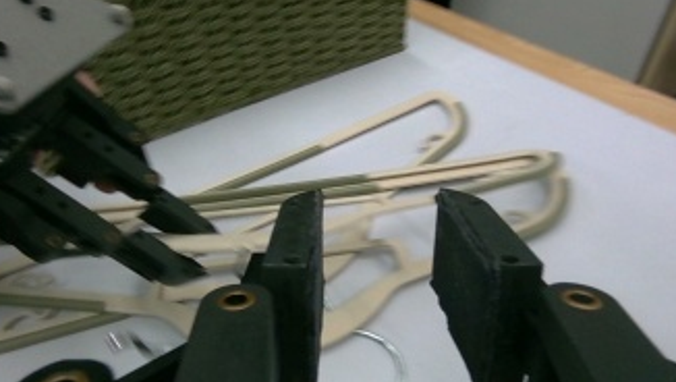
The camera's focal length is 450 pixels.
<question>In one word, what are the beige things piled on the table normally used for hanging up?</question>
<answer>Clothes</answer>
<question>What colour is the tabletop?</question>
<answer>The tabletop is white.</answer>
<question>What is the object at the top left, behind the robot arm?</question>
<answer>A woven basket</answer>
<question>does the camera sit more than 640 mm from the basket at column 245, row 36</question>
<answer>nope</answer>
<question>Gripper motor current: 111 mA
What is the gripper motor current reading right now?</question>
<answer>The gripper motor current is 111 mA.</answer>
